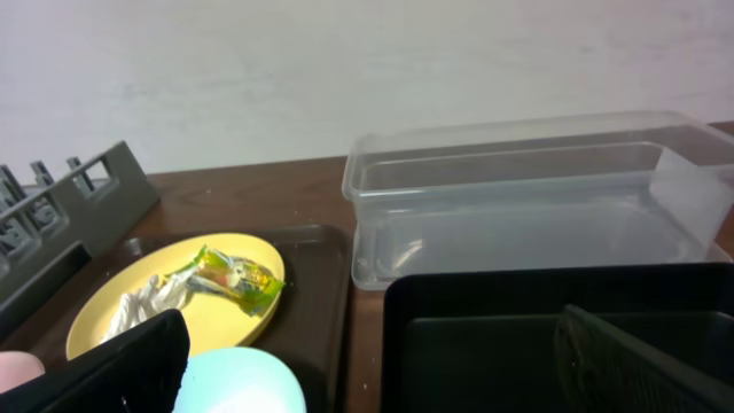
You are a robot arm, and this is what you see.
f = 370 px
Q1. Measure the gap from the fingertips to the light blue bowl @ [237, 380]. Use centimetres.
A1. 19.1

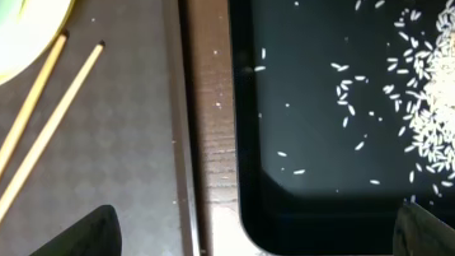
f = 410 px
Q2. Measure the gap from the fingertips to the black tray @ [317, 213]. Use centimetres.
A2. 18.3

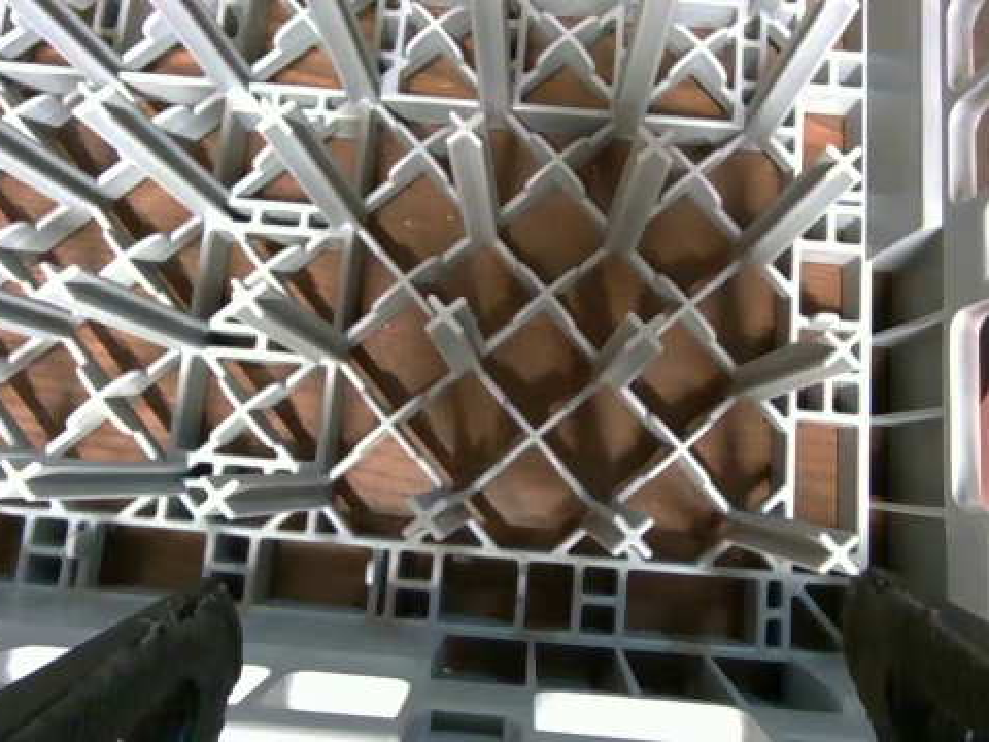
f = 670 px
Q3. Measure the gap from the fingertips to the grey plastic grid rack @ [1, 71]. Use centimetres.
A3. 32.4

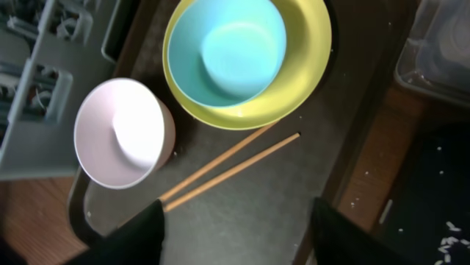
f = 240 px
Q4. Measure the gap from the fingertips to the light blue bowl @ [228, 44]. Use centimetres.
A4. 22.4

